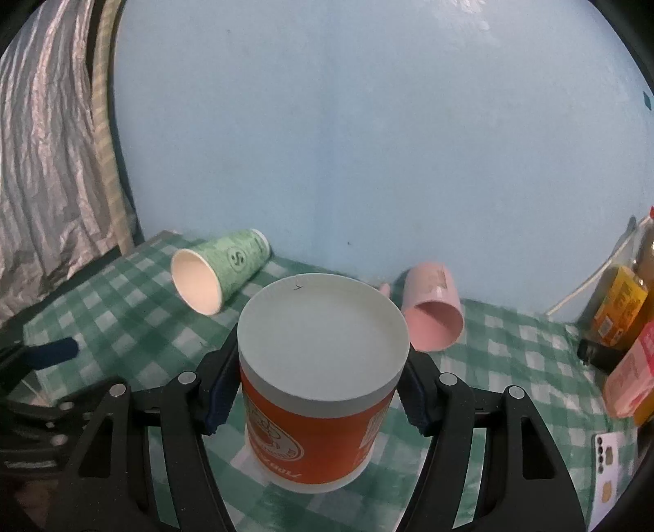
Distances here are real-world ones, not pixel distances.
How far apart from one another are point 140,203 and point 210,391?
0.623 m

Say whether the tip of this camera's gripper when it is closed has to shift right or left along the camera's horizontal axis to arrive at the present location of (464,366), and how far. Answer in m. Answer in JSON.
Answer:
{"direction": "right", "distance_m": 0.167}

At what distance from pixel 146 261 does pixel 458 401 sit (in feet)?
1.577

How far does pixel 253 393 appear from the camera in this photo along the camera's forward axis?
77mm

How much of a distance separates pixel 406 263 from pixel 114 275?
48.9 centimetres

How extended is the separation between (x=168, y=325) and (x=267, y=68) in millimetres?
372

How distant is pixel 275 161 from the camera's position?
0.345m

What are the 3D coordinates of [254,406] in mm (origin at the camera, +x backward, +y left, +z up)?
(-80, 23, -52)

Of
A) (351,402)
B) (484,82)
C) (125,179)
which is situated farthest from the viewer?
(125,179)

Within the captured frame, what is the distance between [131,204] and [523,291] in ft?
2.840

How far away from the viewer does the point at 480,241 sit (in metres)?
0.298

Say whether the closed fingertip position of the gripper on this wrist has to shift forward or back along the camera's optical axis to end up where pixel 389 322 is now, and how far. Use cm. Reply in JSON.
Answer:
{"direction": "back", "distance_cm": 3.4}

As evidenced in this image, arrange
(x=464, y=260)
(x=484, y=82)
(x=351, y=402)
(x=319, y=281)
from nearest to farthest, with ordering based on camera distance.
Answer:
(x=351, y=402) → (x=319, y=281) → (x=484, y=82) → (x=464, y=260)

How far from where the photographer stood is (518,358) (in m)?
0.236

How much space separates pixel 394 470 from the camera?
5.83 inches

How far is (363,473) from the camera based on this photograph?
148mm

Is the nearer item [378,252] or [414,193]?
[414,193]

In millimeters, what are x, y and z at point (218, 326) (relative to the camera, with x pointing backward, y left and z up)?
(-278, 117, -72)

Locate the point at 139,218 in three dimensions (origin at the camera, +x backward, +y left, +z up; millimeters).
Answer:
(-529, 460, 123)

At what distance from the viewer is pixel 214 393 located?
7.0 centimetres

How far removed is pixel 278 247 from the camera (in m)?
0.418

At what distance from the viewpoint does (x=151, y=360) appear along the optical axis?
22.0 cm

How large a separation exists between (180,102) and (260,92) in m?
0.177

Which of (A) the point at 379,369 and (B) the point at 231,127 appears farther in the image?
(B) the point at 231,127

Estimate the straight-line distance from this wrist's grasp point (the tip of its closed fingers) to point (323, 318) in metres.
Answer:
0.037

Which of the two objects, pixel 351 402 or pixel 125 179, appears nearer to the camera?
pixel 351 402

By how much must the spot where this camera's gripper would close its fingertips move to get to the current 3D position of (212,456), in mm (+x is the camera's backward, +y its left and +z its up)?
(-20, 87, -119)
